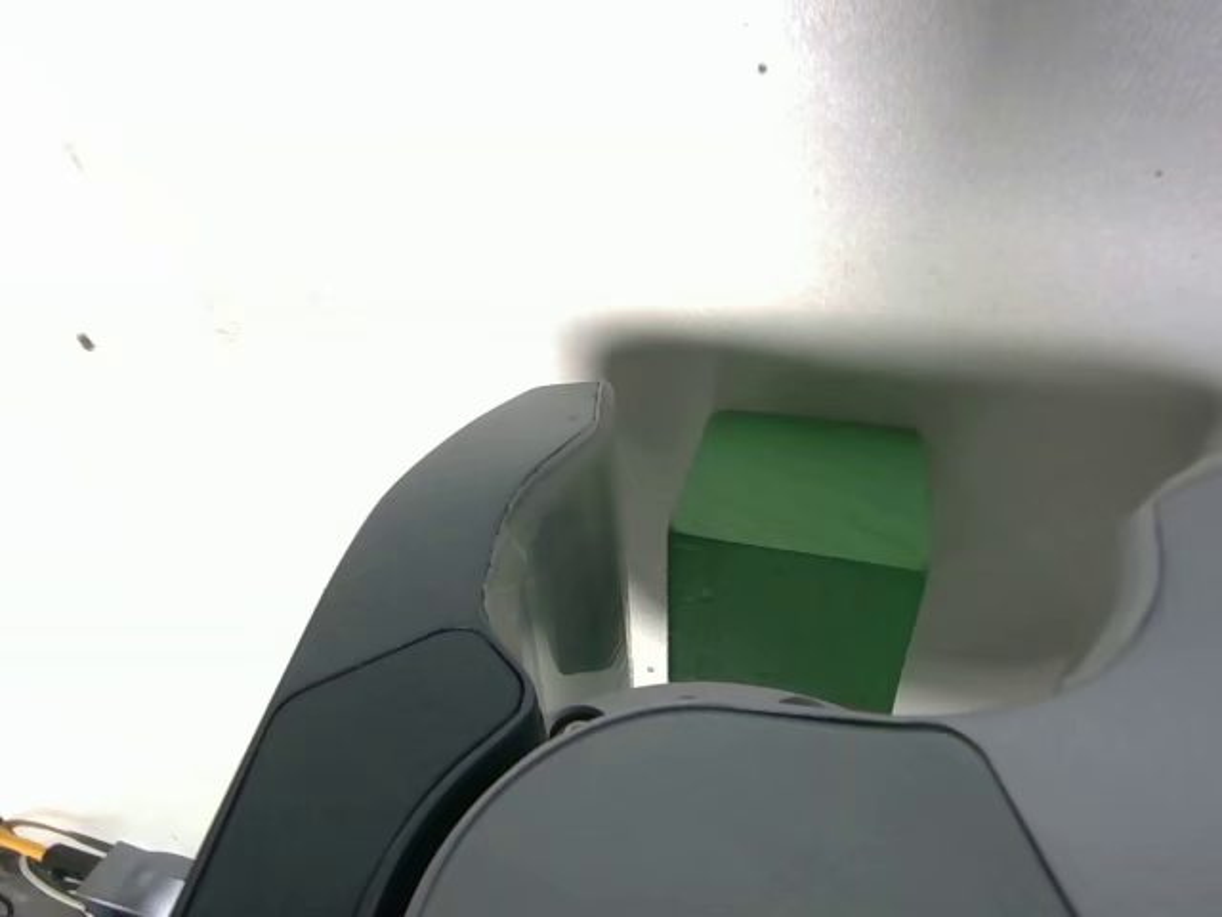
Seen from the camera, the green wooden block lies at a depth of 12 cm.
